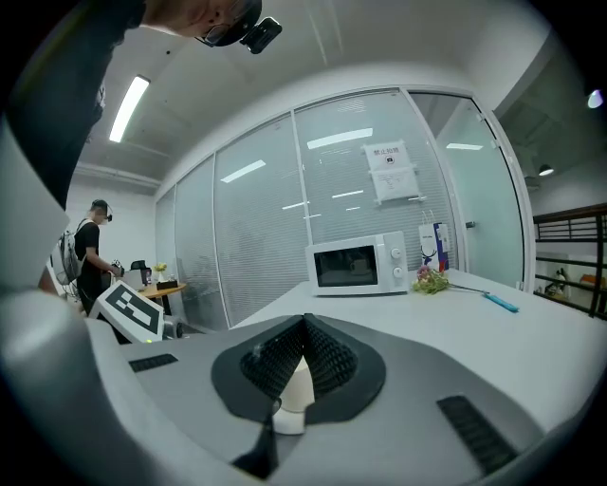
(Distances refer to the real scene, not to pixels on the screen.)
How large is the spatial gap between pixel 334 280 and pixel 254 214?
961 mm

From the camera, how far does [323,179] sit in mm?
1035

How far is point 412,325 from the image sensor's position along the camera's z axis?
292 millimetres

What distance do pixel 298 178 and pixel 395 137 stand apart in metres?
0.85

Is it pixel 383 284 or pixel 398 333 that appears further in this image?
pixel 383 284

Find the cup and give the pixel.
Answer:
(298, 384)

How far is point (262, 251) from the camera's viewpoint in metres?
1.22

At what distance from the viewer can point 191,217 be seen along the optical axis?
1628mm

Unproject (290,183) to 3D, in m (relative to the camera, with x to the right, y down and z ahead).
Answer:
(-0.109, -0.494, 1.123)

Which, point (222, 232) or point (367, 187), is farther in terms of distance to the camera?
point (222, 232)

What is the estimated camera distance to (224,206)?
1388mm

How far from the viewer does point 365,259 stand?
1.824 feet

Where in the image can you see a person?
(91,256)

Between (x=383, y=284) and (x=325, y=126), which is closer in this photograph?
(x=383, y=284)

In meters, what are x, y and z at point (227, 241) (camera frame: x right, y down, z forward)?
(-0.791, -0.024, 1.375)

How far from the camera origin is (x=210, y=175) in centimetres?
149.4

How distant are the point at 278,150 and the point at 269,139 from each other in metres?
0.20

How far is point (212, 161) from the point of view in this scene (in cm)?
148.6

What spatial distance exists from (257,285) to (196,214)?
1265 millimetres
